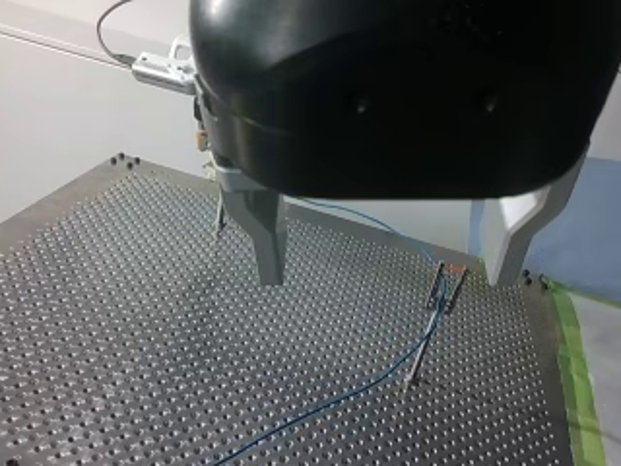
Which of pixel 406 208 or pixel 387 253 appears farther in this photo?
pixel 406 208

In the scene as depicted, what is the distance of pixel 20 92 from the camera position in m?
1.631

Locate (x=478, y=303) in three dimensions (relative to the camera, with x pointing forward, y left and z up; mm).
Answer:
(923, -267, -113)

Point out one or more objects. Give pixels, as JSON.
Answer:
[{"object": "thin upright post", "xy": [422, 340]}]

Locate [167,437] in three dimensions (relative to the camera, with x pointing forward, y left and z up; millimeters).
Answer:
(574, 138, -198)

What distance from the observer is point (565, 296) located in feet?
3.327

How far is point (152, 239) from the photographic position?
88.6 cm

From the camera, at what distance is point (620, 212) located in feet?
4.174

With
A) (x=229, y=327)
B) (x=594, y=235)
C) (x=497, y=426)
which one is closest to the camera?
(x=497, y=426)

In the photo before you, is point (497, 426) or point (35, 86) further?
point (35, 86)

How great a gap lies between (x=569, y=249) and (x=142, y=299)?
863mm

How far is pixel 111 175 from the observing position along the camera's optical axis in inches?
41.04

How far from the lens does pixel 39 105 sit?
1.636 meters

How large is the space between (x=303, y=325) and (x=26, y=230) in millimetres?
408

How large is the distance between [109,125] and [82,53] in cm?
18.6

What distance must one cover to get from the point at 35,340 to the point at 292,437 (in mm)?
298

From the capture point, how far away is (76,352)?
2.136 feet

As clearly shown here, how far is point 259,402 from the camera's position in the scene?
639 mm
